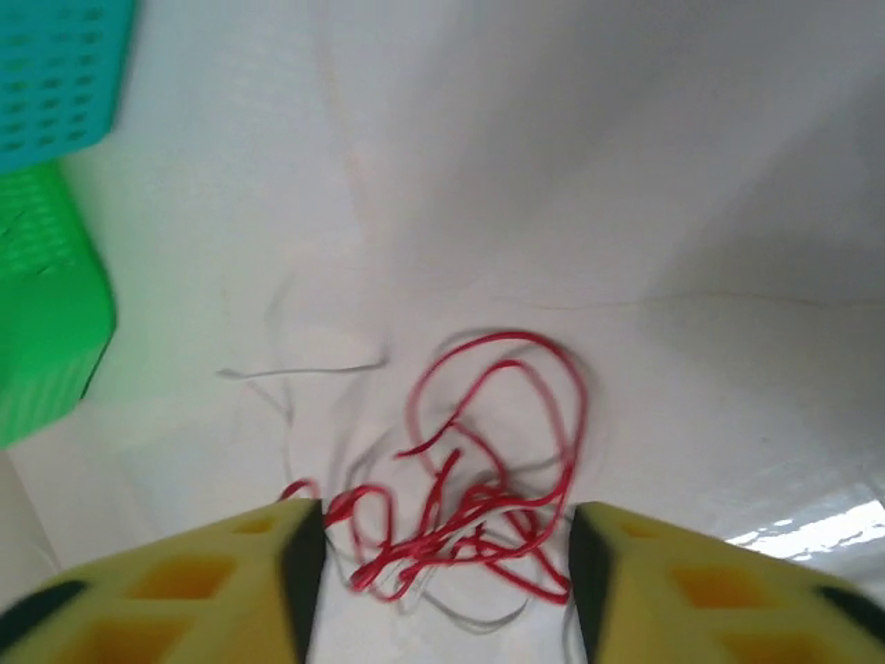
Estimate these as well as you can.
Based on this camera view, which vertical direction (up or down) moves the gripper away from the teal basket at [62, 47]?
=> Down.
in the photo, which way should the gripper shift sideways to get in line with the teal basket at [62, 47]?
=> Left.
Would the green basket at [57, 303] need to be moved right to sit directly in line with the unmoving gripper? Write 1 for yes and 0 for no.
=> 1
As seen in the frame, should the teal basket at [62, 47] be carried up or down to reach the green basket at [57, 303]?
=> Down.
